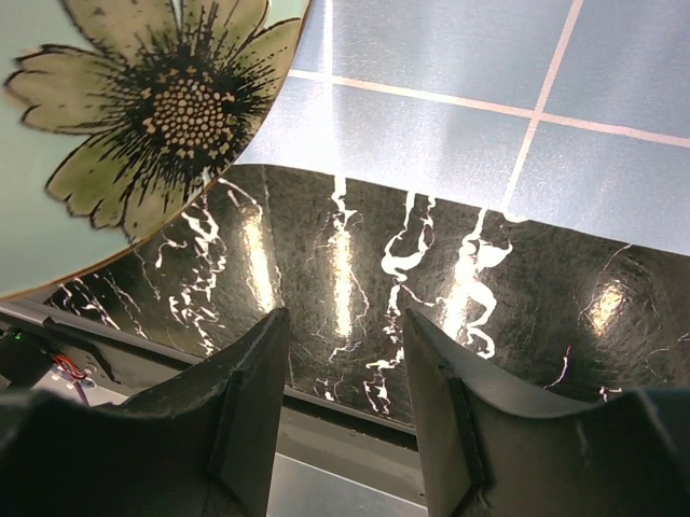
Q: Looking at this photo, what's the depth of pixel 336,55 (centimetres)?
A: Approximately 16.5 cm.
Q: What's the camera-distance offset of pixel 305,470 beyond pixel 578,191 (centimetres)?
A: Approximately 33.3 cm.
Q: What's the distance from my viewpoint to pixel 417,382 (centimetres)?
A: Approximately 11.9 cm.
Q: Which lies at a shorter distance from the camera: pixel 221,481 or pixel 287,141?
A: Pixel 221,481.
Q: How long would a straight line from pixel 287,141 to pixel 417,382 be (centimetres)?
A: Approximately 13.1 cm.
Q: For this image, determine the depth of pixel 455,285. (Unit: centimetres)
A: Approximately 22.7 cm.
Q: Pixel 221,481 from pixel 578,191, distance (centimetres)?
A: Approximately 16.4 cm.
